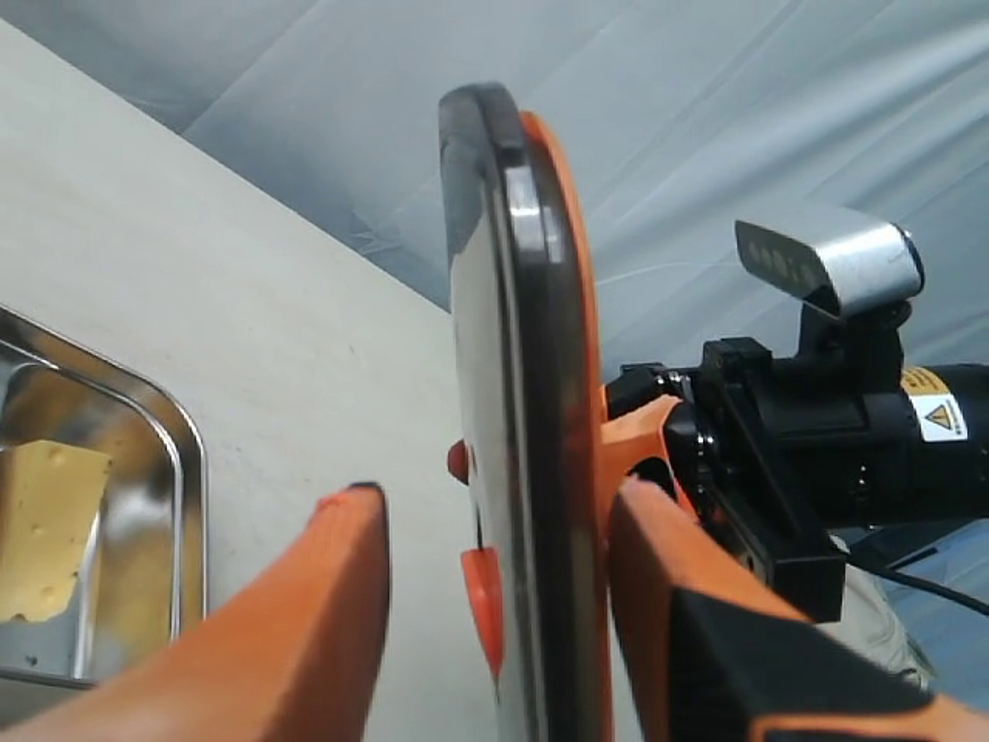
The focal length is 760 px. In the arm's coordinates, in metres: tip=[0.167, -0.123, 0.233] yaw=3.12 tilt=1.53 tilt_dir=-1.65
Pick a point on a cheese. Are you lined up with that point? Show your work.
Cheese: pixel (53, 483)
Spot straight below the gripper: below the image
Error right in the image ≈ -0.020 m
Error up in the image ≈ 0.172 m
Image right, in the arm's axes = (cos(yaw), sin(yaw)) = (cos(3.12), sin(3.12)) = (-1.000, 0.022)
Image up, in the arm's axes = (-sin(yaw), cos(yaw)) = (-0.022, -1.000)
Move = error right × image right + error up × image up = -0.020 × (-1.000, 0.022) + 0.172 × (-0.022, -1.000) = (0.016, -0.172) m
New position = tip + move = (0.167, -0.123) + (0.016, -0.172) = (0.183, -0.295) m
Distance to move = √(0.016² + (-0.172)²) = 0.173 m
Lined up (within 0.02 m)? 0.173 ≥ 0.02, so no
